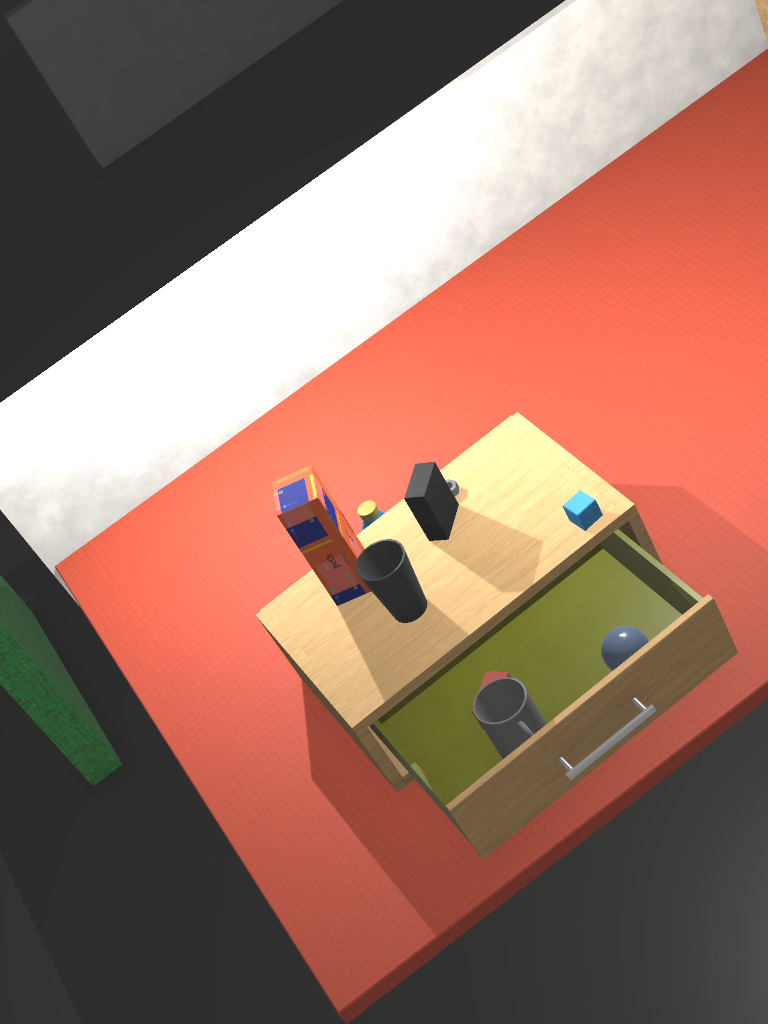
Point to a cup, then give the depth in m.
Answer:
(392, 579), 2.475 m

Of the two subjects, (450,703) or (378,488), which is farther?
(378,488)

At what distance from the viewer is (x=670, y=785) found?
10.284 feet

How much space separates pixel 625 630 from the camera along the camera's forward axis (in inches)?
97.58

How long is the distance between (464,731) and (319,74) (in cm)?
310.3

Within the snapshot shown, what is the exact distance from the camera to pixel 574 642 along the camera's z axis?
258.8cm

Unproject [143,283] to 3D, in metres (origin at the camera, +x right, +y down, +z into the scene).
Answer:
(-0.637, -0.605, 4.873)

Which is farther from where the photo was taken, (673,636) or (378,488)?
(378,488)

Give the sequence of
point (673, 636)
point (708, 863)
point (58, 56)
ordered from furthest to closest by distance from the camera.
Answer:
point (58, 56), point (708, 863), point (673, 636)

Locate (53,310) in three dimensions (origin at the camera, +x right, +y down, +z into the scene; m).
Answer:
(-0.892, -0.544, 4.966)

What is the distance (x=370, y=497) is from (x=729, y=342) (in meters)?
0.625

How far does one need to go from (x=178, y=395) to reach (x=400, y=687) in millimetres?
896

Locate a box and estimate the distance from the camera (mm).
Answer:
(320, 532), 2529 mm

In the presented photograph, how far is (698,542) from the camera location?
264.7 cm

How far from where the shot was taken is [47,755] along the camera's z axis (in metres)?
3.810

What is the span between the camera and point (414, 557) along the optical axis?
2630mm

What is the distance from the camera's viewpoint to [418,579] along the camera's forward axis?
259.7cm

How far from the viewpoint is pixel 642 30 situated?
10.609 feet

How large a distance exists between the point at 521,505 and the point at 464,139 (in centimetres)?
84.8
